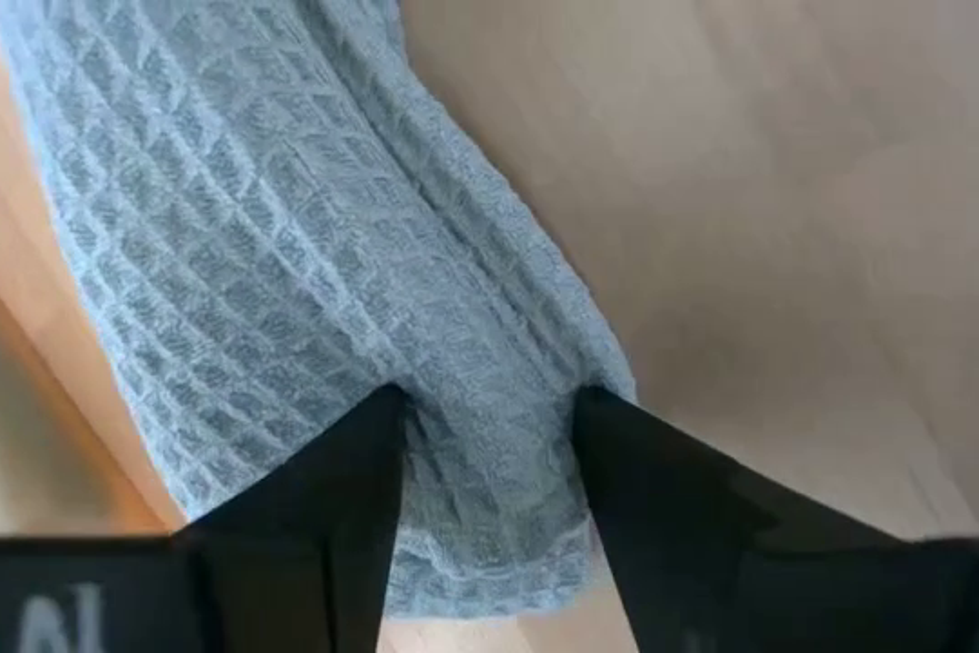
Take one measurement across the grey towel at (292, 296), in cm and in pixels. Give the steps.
True span ≈ 8.1 cm
Edge pixels: (117, 378), (511, 194)
Apparent span = √((511 - 117)² + (378 - 194)²) = 435 px
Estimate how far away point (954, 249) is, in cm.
7.7
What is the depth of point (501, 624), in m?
0.142
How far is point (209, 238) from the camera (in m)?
0.100
